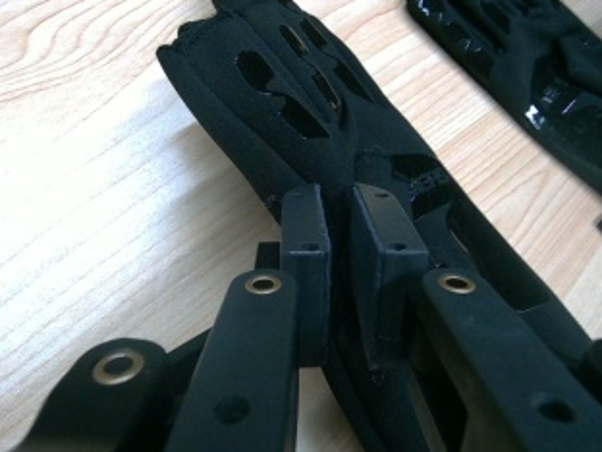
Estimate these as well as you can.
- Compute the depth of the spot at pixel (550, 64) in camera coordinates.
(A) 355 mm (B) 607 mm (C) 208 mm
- C
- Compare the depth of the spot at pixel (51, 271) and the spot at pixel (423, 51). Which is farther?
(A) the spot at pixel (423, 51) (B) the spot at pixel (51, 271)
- A
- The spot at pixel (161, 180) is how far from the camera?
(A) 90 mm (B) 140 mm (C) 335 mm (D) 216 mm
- B
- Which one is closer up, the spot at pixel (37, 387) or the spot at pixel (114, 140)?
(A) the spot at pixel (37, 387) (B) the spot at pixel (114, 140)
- A
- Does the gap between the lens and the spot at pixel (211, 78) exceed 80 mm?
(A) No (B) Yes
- B
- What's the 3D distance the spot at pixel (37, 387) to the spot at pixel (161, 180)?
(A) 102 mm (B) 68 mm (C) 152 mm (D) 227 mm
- B
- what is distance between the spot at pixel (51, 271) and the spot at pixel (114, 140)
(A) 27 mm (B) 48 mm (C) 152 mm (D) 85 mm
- B
